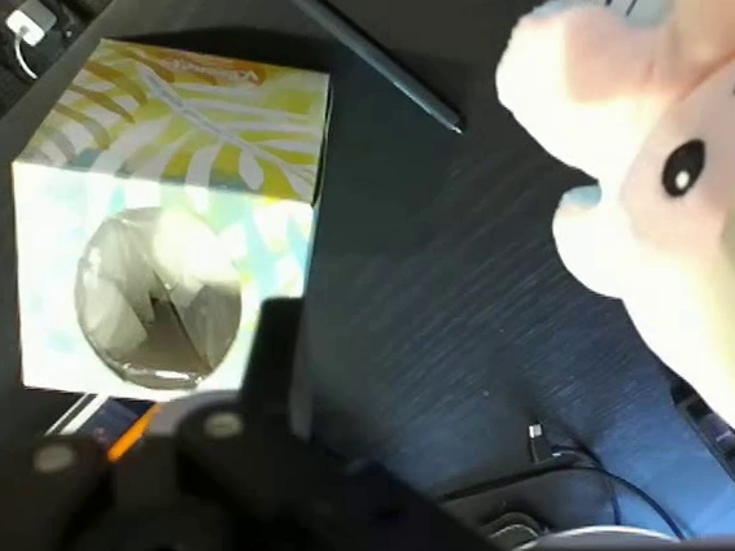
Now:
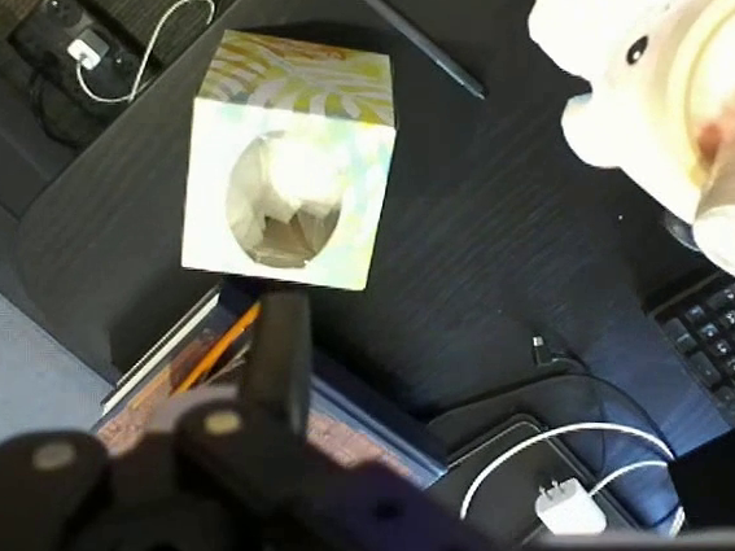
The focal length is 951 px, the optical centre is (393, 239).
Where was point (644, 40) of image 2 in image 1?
[697, 151]
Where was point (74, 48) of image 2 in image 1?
[14, 20]
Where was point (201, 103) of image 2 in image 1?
[24, 169]
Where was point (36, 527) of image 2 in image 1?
on the gripper
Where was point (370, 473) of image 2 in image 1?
on the gripper
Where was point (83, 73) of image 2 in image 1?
[24, 50]
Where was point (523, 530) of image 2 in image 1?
out of view
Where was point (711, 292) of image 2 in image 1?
out of view
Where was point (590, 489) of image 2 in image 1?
out of view
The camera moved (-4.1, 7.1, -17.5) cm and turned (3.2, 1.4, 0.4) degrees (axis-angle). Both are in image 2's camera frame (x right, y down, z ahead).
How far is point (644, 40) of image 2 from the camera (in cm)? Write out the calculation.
In image 1: (697, 151)
Lens distortion: small
With the camera's turn undone = (697, 151) rotated by (-3.2, -1.4, -0.4) degrees = (670, 203)
Disparity in y = 203 − 40 = 163 px
Pixels from centre = 203 − 239 = -36 px
Depth = (focal length × move down − pixels from centre × move ahead) ÷ disparity = (951 × 7.1 − (-36) × (-17.5)) ÷ 163 = (6752.1 − 630) ÷ 163 = 6122.1 ÷ 163 = 37.6 cm
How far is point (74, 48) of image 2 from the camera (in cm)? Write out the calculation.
In image 1: (14, 20)
Lens distortion: small
With the camera's turn undone = (14, 20) rotated by (-3.2, -1.4, -0.4) degrees = (-10, 76)
Disparity in x = -10 − 74 = -84 px
Pixels from centre = -10 − 393 = -403 px
Depth = (focal length × move right − pixels from centre × move ahead) ÷ disparity = (951 × (-4.1) − (-403) × (-17.5)) ÷ (-84) = (-3899.1 − 7052.5) ÷ (-84) = -10951.6 ÷ (-84) = 130.4 cm
